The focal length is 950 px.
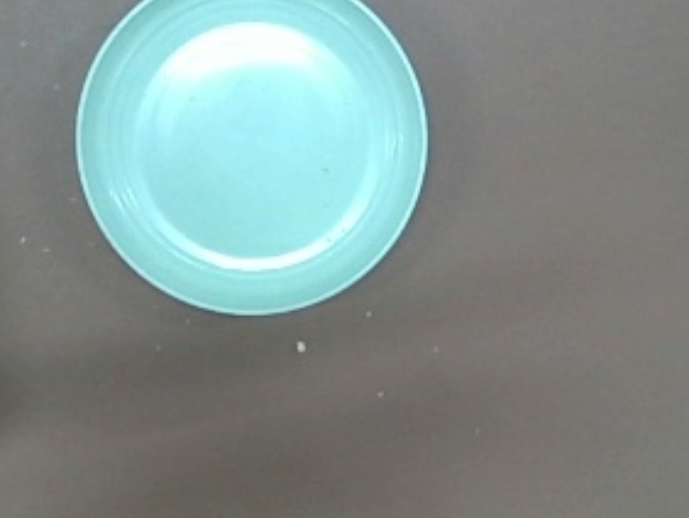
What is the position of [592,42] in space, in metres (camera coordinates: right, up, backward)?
(0.147, 0.129, -0.568)

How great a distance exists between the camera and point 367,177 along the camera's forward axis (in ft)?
1.83

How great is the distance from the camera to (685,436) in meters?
0.61

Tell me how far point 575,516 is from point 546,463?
0.04 m

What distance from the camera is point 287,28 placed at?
540 millimetres

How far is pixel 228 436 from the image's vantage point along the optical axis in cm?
58.6

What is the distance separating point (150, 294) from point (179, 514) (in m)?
0.14

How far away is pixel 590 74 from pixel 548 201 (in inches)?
3.13

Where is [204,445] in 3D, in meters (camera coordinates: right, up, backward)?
(-0.087, -0.116, -0.585)

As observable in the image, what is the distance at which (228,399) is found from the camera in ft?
1.91

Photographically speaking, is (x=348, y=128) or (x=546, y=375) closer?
(x=348, y=128)

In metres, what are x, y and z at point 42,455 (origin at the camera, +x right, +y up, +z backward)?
(-0.186, -0.121, -0.577)

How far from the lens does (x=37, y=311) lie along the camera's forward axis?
56.2 centimetres

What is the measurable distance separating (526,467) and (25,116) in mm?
376

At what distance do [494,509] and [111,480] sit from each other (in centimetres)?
24.2

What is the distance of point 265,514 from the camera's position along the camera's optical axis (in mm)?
596

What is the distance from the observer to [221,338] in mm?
576

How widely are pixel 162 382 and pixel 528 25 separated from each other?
0.31 m

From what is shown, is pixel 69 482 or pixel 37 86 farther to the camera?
pixel 69 482

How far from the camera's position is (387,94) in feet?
1.79

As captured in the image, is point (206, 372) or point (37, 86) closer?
point (37, 86)
